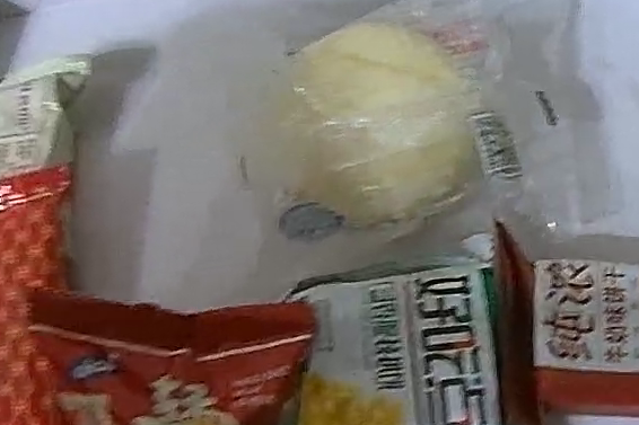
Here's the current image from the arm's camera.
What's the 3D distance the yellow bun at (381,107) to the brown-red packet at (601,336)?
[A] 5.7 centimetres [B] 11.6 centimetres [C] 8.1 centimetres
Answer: C
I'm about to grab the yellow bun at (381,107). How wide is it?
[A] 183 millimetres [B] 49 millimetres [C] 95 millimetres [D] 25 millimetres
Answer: B
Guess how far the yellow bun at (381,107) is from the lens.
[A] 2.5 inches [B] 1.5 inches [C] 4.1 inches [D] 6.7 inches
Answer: D
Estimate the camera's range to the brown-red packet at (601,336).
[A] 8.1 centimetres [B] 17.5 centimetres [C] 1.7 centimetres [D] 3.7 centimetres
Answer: B
